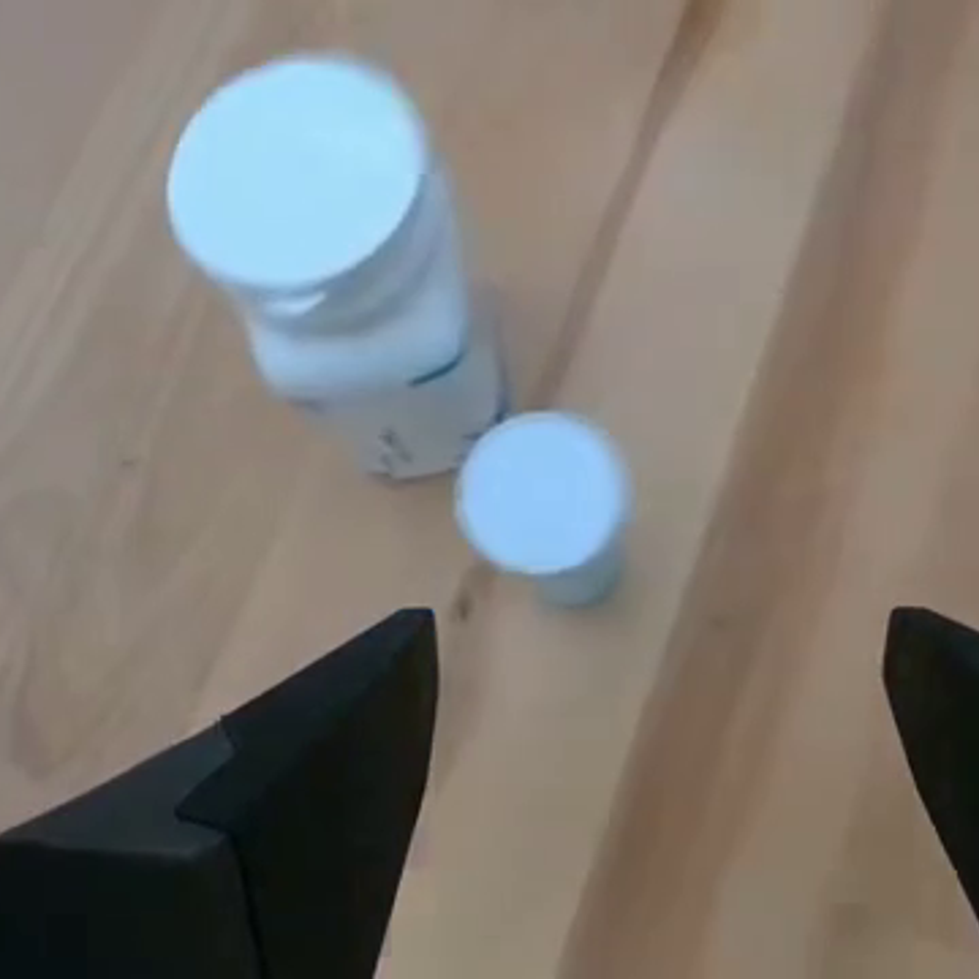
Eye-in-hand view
Someone wants to drag the white cap near (545,488) to the white bottle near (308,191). Do they drag it right or left in the picture?
A) right
B) left
B
From what you can see on screen, is the white cap near (545,488) up or down from the white bottle?
A) up
B) down
B
